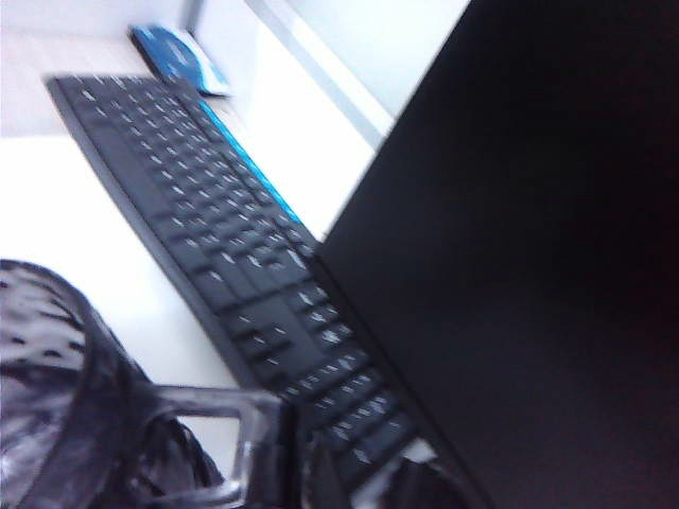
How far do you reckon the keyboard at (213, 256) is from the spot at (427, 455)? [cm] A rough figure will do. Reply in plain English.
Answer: Looks like 22 centimeters.
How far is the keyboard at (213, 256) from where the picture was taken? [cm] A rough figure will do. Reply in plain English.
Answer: 38 centimeters.
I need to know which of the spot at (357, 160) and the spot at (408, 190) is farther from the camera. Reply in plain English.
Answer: The spot at (357, 160), it's more distant.
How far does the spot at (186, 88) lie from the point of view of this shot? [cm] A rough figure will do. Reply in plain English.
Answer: Estimated at 52 centimeters.
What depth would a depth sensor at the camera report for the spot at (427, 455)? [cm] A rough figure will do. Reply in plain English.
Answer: Roughly 34 centimeters from the viewpoint.
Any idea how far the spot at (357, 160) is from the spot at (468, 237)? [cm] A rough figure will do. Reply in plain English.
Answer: That's roughly 31 centimeters.
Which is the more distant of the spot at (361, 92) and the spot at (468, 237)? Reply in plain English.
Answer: Farther: the spot at (361, 92)
